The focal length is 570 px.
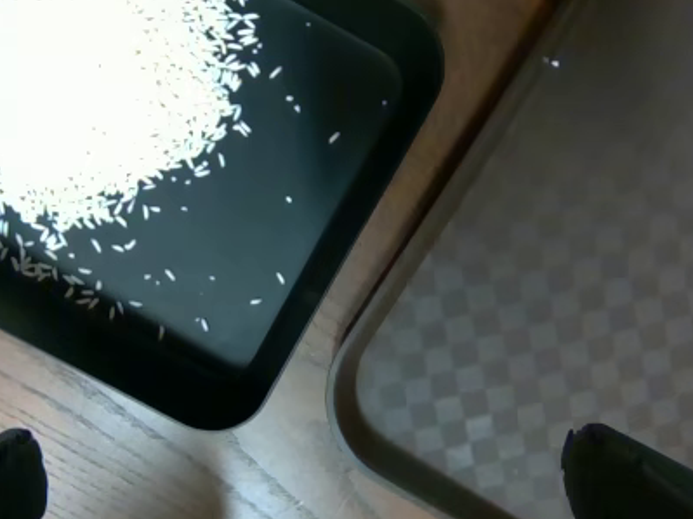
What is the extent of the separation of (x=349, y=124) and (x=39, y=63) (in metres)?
0.141

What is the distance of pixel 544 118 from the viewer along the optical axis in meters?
0.258

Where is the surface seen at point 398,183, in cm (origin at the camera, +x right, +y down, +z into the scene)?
(2.3, -3.5, 25.9)

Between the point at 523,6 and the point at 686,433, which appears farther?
the point at 686,433

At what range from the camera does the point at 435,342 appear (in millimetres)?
268

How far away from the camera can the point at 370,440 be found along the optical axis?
0.273 meters

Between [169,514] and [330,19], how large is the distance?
0.248 meters

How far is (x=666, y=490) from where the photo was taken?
0.231ft

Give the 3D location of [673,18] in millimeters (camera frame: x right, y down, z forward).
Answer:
(142, -106, 257)

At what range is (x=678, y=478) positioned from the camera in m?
0.073

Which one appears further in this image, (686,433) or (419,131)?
(686,433)

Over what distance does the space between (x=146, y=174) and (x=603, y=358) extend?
0.750ft

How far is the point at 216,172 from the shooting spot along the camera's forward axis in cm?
25.1

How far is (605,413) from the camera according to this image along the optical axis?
0.279 meters

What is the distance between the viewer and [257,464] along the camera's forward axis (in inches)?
10.77

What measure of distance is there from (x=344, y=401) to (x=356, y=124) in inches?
5.06

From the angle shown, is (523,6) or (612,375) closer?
(523,6)

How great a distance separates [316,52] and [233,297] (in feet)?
0.381

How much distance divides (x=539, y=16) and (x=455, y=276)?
120 mm

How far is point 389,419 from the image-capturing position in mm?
272

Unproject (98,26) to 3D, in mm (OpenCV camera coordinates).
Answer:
(-109, -102, 239)
